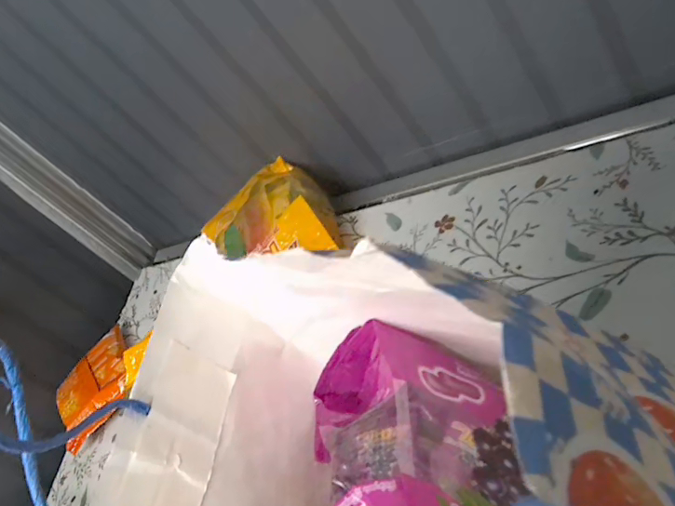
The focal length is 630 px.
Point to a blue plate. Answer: I can't tell, because I don't see any blue plate.
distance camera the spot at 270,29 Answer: 0.577m.
